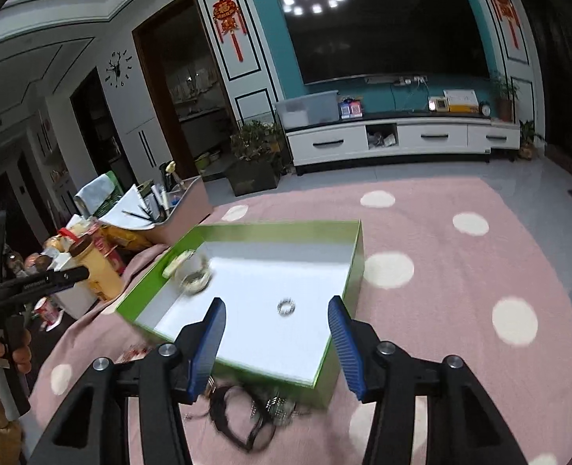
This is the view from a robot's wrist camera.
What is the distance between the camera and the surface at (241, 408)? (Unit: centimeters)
It's about 19.1 centimeters away.
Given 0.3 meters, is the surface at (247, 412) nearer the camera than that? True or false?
True
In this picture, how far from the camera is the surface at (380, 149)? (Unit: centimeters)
Close to 164.8 centimeters.
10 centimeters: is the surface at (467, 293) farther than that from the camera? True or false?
True
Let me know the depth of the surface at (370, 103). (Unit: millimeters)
It's about 1737 millimeters away.
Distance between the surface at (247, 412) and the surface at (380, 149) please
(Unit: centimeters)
Just about 182.2 centimeters.
